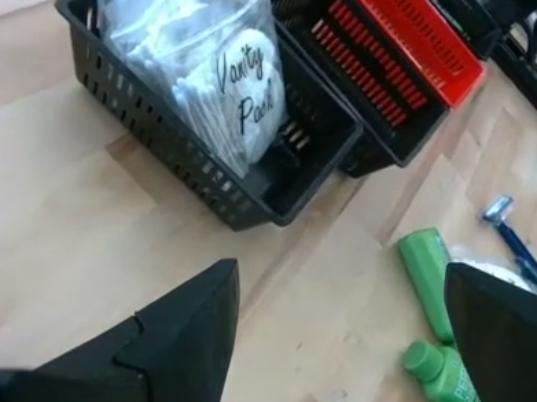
Horizontal and vertical move so the jaws point at the green bottle at pixel 434,364?
right 72 millimetres; down 136 millimetres
For the black bin at pixel 254,199, what's the left/right correction for the gripper?
left 34 millimetres
How far does the hand need to go straight ahead to be even with the black bin at pixel 254,199?
110 millimetres
How much approach distance remains between the fingertips and the green bottle at pixel 434,364?
131 millimetres
